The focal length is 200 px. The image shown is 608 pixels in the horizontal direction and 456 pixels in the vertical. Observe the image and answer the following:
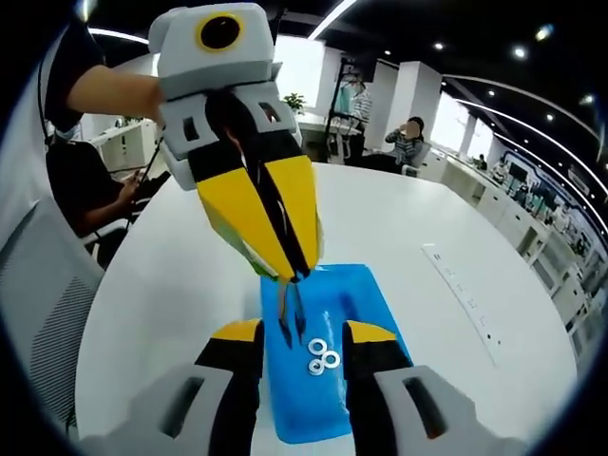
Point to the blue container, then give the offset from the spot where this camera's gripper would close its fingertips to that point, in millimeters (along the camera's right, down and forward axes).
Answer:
(353, 295), offset (56, 17, 108)

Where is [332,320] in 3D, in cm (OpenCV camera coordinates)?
(3.2, 10.2, 21.5)

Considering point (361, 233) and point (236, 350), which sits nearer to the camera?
point (236, 350)

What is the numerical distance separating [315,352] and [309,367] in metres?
0.02

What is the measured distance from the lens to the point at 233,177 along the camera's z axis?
72 millimetres

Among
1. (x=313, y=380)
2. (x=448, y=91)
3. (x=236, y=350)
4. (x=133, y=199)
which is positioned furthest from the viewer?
(x=448, y=91)

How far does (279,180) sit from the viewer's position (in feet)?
0.26

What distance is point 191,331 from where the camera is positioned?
0.17 m

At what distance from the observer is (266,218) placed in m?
0.07

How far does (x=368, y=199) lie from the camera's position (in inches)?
19.73

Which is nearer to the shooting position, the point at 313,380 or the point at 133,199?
the point at 313,380

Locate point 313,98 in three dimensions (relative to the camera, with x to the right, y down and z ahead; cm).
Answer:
(16.9, -278.2, 350.7)

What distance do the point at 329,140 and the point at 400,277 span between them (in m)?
2.15

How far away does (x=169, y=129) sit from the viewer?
7.9 centimetres

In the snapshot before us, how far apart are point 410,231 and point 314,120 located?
2.31 metres

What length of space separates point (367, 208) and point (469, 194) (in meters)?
3.28

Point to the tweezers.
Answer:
(301, 317)

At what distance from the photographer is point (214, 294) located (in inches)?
8.55

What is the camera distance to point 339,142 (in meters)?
2.08
